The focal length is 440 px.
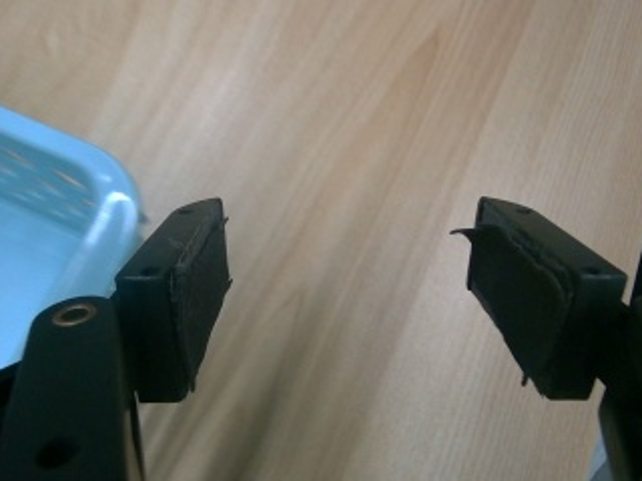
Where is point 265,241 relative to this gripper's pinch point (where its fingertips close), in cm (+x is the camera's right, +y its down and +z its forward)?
(-2.7, 0.5, 7.0)

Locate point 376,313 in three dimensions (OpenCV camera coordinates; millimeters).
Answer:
(22, 29, 172)

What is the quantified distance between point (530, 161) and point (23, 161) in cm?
19.3

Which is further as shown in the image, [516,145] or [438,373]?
[516,145]

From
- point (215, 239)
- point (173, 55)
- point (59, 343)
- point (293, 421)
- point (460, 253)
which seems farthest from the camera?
point (173, 55)

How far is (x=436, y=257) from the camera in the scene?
0.181 meters

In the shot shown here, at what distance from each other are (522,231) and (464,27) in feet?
0.564

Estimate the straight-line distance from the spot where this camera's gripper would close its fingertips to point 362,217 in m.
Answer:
0.077

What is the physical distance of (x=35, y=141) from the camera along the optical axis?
9.4 cm

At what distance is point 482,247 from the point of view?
0.339 feet

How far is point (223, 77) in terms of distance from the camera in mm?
200

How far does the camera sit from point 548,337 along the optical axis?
77 millimetres

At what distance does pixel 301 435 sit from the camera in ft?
0.513

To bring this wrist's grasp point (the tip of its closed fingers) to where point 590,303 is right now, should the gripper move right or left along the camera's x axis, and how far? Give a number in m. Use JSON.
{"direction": "right", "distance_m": 0.040}

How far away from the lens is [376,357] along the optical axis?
167mm

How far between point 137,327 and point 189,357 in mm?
11

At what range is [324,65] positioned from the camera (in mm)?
206

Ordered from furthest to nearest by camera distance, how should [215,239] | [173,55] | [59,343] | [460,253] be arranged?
[173,55], [460,253], [215,239], [59,343]

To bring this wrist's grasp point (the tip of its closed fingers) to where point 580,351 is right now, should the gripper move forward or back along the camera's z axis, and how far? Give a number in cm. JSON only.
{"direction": "back", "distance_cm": 3.2}

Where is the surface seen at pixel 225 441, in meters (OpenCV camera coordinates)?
(-0.034, 0.072, 0.154)

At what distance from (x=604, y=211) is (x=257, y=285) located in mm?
156

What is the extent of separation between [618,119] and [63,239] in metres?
0.255

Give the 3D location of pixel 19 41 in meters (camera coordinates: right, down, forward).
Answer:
(-0.140, -0.092, 0.200)

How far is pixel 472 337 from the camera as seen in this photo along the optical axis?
0.172 metres

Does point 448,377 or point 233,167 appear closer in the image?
point 448,377
